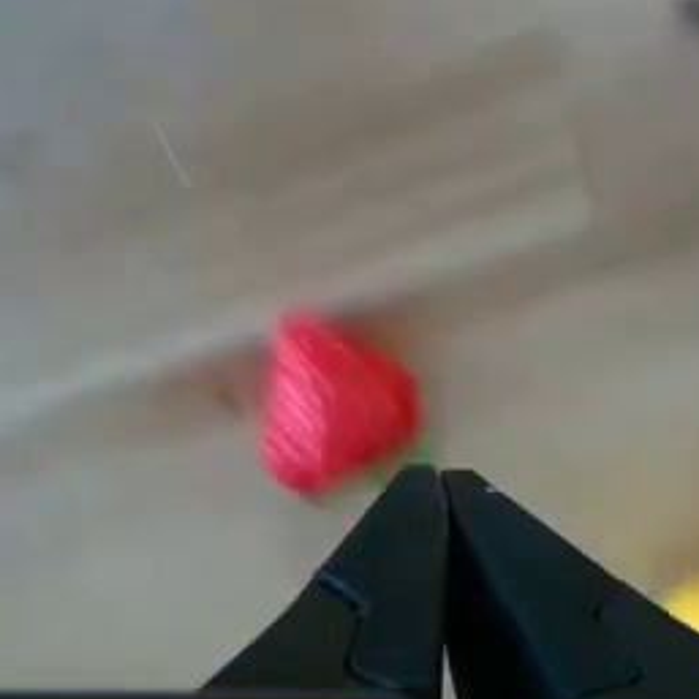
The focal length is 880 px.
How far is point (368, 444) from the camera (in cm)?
16.6
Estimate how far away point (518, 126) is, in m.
0.167
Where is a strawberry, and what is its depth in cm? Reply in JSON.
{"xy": [338, 390], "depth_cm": 16.4}
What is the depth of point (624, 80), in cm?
16.4
